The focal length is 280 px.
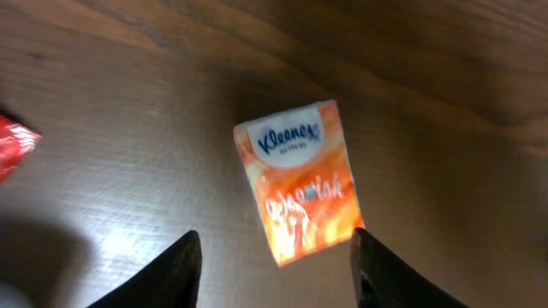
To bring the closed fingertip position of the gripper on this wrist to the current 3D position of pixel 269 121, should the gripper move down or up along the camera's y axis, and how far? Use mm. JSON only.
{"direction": "up", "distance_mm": 50}

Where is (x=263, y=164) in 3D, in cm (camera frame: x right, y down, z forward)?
(-0.4, 0.6, 13.1)

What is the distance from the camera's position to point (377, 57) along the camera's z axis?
170 mm

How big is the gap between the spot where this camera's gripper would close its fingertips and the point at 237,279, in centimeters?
8.5

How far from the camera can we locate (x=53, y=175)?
13.9 cm

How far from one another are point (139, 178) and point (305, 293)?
0.406 ft

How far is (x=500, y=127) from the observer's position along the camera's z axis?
0.197 meters

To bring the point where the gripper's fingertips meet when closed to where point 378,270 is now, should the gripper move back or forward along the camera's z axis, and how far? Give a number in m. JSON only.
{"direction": "back", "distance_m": 0.021}

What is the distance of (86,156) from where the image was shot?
141 mm

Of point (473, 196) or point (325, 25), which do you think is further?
point (473, 196)

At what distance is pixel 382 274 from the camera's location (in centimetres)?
7.1

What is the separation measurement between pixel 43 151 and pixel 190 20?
0.099 m

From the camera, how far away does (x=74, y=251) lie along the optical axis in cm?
14.5

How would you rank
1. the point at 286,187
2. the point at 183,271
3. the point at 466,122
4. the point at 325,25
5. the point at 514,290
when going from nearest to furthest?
1. the point at 183,271
2. the point at 286,187
3. the point at 325,25
4. the point at 466,122
5. the point at 514,290

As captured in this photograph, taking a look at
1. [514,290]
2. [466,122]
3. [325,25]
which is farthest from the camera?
[514,290]

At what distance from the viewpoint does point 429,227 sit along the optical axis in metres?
0.194

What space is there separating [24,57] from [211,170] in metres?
0.103

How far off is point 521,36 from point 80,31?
0.903 feet

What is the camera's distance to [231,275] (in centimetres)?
16.6

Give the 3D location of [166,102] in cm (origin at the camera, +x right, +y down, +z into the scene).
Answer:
(-5.5, -2.7, 14.7)

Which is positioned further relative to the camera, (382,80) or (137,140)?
(382,80)

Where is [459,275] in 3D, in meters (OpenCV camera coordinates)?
(0.140, 0.091, 0.205)

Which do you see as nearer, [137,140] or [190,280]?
[190,280]

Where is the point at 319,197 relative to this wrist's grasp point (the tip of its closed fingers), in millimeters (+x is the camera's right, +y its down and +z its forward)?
(24, -13, 43)

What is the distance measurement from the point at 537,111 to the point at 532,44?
0.048 m

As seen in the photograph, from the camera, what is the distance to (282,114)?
135mm
